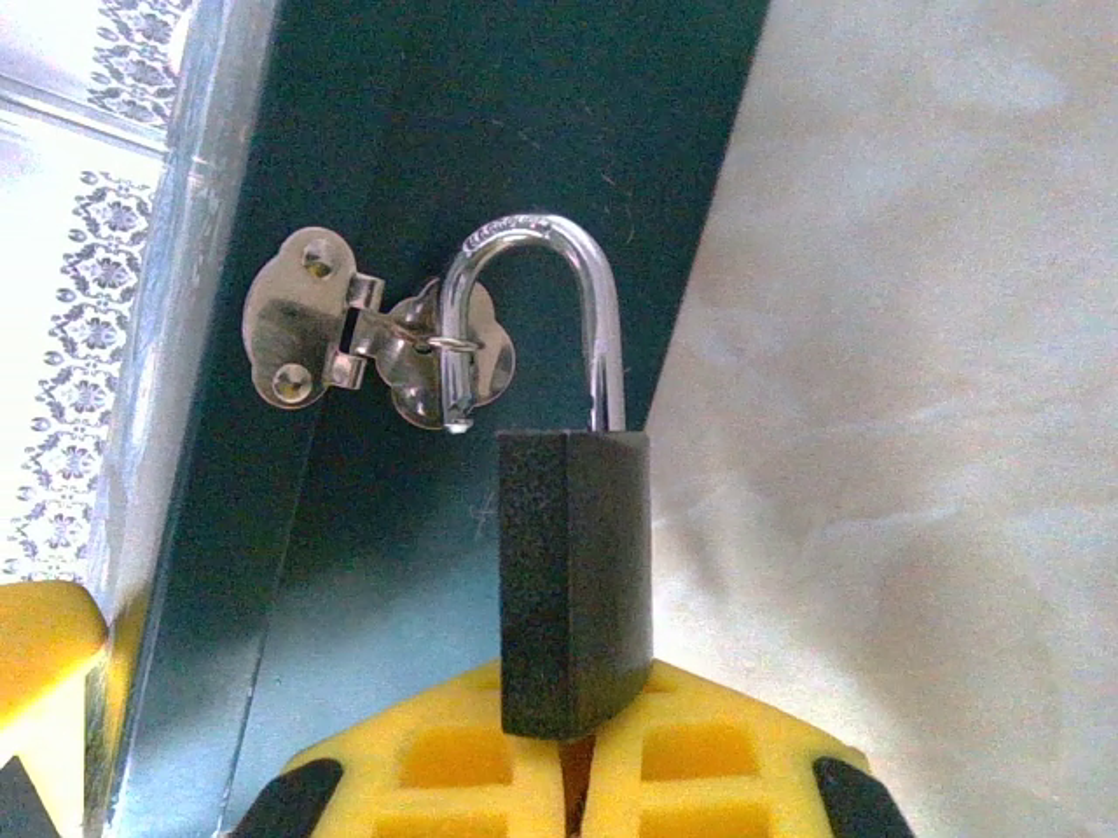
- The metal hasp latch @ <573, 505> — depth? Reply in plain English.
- Looks like 6.7 centimetres.
